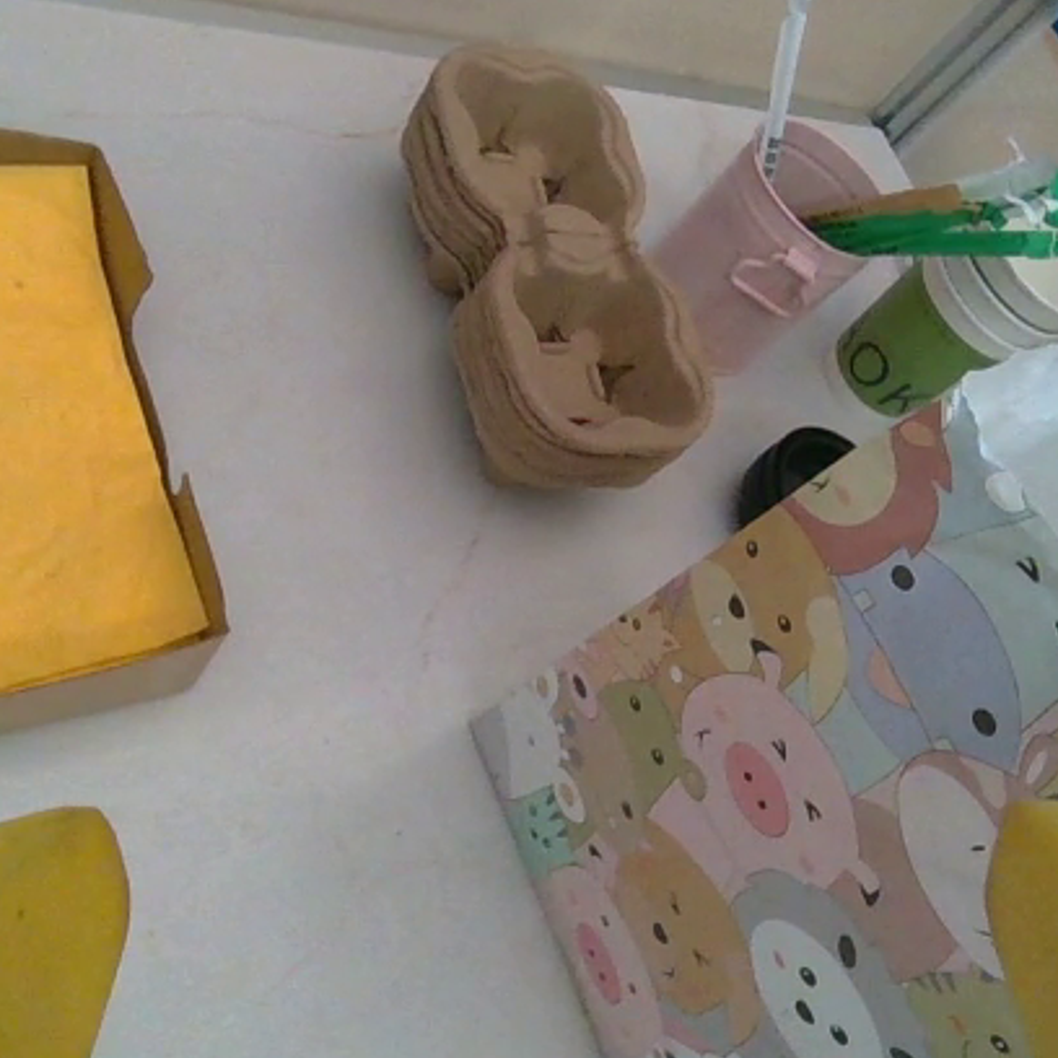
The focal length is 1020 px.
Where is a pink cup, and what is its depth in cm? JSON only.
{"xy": [740, 258], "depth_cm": 53.0}
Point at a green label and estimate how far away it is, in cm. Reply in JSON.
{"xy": [903, 356], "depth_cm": 60.2}
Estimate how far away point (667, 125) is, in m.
0.699
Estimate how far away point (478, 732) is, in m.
0.416
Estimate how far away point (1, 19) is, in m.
0.467
